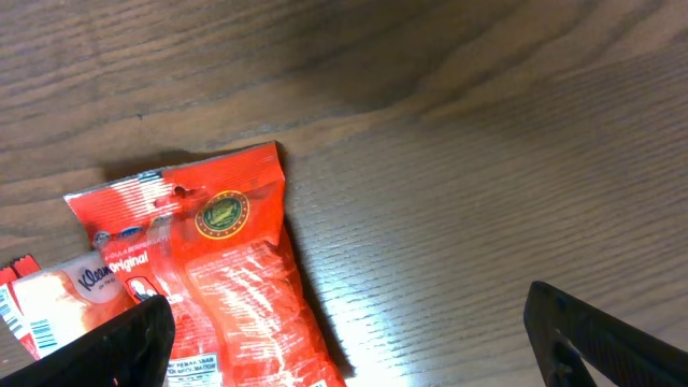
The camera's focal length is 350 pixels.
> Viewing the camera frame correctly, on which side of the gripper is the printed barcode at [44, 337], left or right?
Left
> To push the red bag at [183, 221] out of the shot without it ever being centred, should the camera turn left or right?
Right
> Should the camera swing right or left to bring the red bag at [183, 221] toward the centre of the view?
Left
